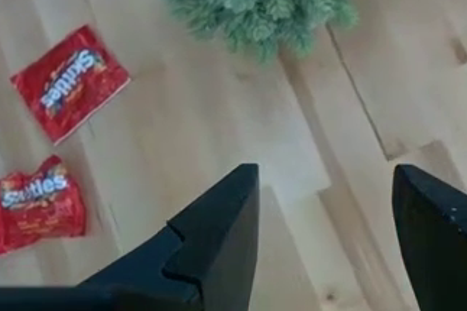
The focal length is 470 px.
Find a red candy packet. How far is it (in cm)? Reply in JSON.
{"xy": [33, 206], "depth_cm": 37.2}
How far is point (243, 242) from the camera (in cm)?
8.5
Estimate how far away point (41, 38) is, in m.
0.404
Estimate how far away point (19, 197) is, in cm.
37.4
